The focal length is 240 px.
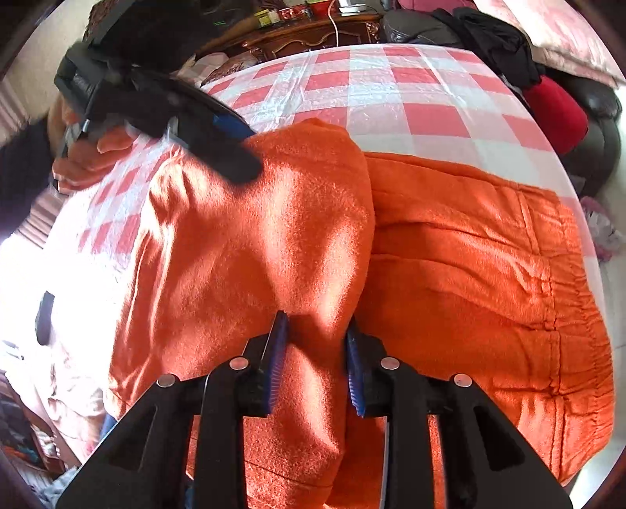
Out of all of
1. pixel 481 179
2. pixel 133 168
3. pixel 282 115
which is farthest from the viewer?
pixel 133 168

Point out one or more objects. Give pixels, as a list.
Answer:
- carved wooden cabinet [304,32]
- red cushion [556,112]

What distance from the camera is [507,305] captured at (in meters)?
0.096

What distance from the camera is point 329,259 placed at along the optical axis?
11.0 cm

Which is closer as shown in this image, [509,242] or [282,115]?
[509,242]

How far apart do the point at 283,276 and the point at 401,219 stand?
70 mm

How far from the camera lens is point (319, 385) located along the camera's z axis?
0.321 ft

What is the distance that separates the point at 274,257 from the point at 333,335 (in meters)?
0.051

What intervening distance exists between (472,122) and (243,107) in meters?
0.287

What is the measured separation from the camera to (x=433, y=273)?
112mm

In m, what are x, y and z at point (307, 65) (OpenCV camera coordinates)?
(-0.011, -0.316, 0.299)

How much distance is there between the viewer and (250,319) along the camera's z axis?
0.127 metres

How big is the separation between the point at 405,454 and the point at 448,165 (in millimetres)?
152

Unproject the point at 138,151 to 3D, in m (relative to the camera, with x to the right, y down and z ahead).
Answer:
(-0.369, -0.226, 0.366)

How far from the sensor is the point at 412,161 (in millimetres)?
139

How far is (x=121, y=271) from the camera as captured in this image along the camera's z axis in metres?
0.212

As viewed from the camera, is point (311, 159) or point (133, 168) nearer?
point (311, 159)

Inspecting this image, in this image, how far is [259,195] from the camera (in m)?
0.133
